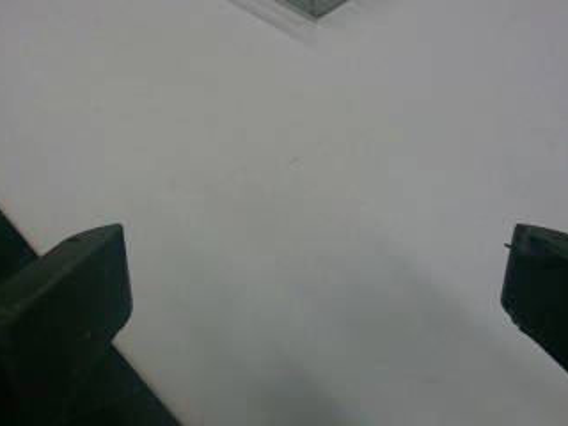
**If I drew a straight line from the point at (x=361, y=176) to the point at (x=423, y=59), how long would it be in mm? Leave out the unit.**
115

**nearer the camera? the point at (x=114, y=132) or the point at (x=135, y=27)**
point at (x=114, y=132)

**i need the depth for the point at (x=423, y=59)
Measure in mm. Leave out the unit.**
261

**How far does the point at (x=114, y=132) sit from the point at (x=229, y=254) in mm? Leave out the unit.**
100

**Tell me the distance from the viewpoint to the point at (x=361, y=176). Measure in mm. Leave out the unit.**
205

